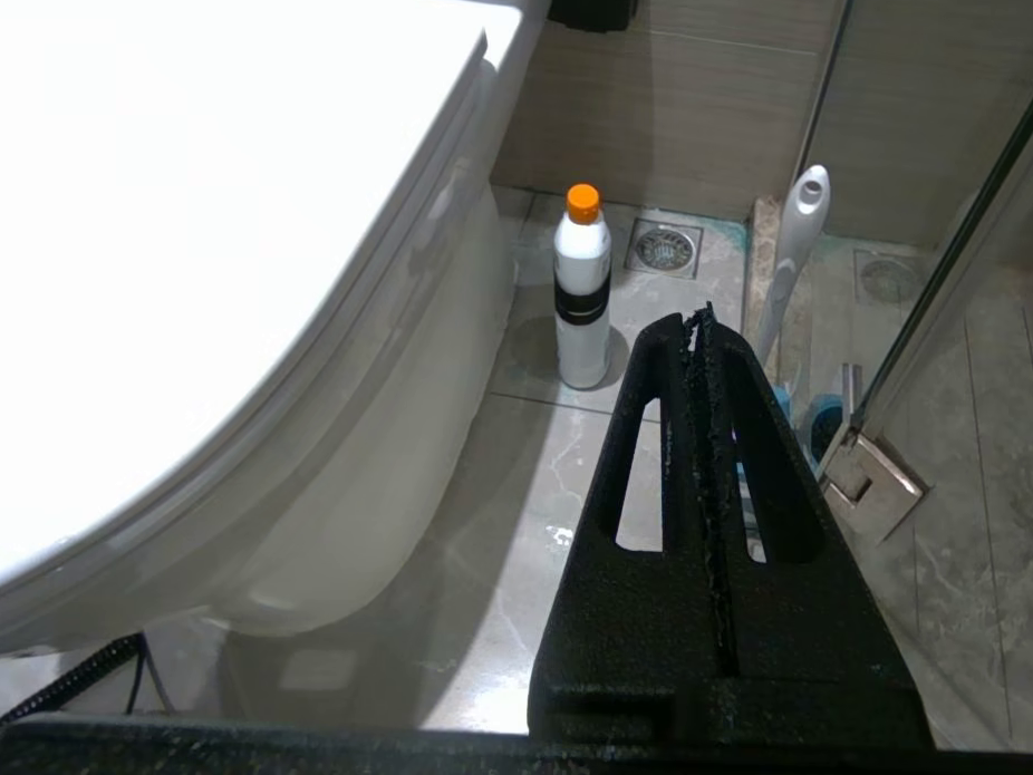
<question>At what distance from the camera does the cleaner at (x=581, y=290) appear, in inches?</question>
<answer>Relative to the camera, the cleaner at (x=581, y=290) sits at a depth of 29.3 inches.</answer>
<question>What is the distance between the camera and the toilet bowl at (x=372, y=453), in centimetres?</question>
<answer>In this image, the depth of the toilet bowl at (x=372, y=453) is roughly 66.2 centimetres.</answer>
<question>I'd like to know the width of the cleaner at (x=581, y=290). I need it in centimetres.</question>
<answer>Edge to edge, the cleaner at (x=581, y=290) spans 5.9 centimetres.</answer>
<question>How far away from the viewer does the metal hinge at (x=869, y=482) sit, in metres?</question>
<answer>The distance between the lens and the metal hinge at (x=869, y=482) is 0.503 metres.</answer>
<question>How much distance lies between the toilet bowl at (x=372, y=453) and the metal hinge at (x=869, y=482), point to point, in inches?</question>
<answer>The distance separating the toilet bowl at (x=372, y=453) and the metal hinge at (x=869, y=482) is roughly 17.0 inches.</answer>
